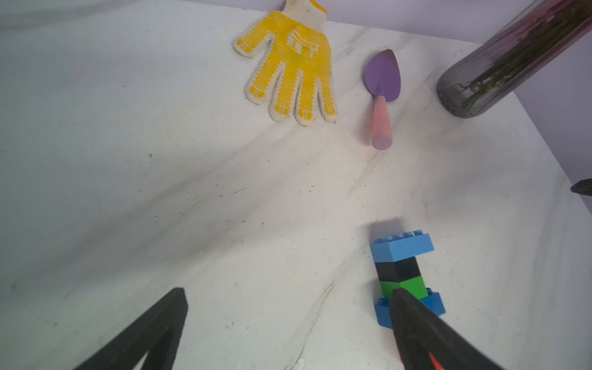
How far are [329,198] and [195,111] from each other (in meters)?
0.185

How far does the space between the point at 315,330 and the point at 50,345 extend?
20.3cm

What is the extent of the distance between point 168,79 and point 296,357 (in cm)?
30.7

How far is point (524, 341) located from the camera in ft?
0.898

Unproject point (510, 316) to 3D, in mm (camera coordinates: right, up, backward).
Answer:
(297, -171, -281)

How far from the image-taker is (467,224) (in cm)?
31.5

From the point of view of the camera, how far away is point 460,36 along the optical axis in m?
0.541

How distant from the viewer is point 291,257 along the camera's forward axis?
218mm

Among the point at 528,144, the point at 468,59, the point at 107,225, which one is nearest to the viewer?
the point at 107,225

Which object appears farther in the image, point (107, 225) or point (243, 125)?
point (243, 125)

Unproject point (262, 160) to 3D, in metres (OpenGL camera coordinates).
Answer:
(-0.035, 0.024, -0.247)

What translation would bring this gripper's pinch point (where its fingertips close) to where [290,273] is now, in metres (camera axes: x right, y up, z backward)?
(-0.002, -0.037, -0.117)

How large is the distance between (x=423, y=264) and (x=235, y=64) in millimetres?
350

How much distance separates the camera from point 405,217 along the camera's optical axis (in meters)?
0.284

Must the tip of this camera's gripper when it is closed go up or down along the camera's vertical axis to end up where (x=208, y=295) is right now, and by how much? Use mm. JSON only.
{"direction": "down", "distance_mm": 44}

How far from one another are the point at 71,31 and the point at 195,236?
0.254 metres

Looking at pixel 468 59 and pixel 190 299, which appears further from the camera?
pixel 468 59

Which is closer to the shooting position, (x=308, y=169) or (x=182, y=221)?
(x=182, y=221)

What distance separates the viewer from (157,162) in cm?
21.0

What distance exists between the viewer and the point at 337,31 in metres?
0.380

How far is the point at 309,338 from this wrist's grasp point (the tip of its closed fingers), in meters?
0.137

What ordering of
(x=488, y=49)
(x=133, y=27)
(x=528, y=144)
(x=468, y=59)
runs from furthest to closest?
1. (x=528, y=144)
2. (x=468, y=59)
3. (x=488, y=49)
4. (x=133, y=27)

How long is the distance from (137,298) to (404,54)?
0.552 metres

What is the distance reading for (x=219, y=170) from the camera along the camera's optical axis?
0.226m

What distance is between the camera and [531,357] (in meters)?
0.268

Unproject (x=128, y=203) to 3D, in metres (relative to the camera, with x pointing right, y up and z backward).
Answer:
(-0.150, -0.018, -0.190)

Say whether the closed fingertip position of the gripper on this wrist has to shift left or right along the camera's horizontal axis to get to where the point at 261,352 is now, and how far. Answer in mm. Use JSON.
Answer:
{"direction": "left", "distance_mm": 27}
